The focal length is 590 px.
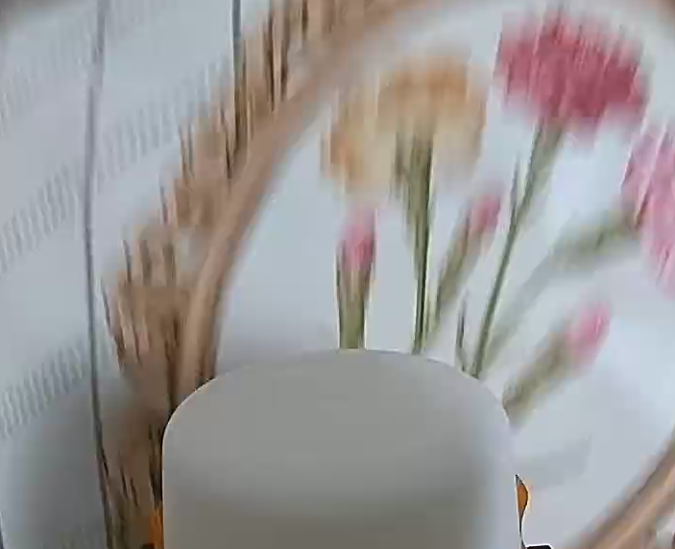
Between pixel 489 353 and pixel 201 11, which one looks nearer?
pixel 489 353

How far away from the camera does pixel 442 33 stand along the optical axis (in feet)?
0.71

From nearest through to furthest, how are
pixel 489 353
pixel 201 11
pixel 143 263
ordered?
pixel 489 353 < pixel 143 263 < pixel 201 11

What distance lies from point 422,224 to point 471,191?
0.02m

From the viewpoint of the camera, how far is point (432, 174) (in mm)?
198

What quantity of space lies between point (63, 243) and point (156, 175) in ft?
0.15

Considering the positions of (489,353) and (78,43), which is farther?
(78,43)

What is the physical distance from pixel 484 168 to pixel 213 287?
100 millimetres

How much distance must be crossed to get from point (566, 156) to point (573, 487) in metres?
0.11

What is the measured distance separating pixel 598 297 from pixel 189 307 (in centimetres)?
13.5

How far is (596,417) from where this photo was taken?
0.536 feet

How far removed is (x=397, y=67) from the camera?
21.4 centimetres

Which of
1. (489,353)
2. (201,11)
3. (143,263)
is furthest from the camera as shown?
(201,11)

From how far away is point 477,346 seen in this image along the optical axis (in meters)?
0.18

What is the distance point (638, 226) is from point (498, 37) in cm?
8.9

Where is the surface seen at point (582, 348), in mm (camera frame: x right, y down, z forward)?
(75, 21, 170)

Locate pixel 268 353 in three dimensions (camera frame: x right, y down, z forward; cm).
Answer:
(-2.2, 2.5, 18.8)

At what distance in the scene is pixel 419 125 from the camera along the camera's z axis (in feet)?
0.67

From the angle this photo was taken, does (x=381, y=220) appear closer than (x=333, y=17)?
Yes

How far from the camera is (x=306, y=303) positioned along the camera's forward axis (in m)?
0.19

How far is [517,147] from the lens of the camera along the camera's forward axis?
196 mm

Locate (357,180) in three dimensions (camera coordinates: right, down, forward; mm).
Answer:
(7, -32, 202)

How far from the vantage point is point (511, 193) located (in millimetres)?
191
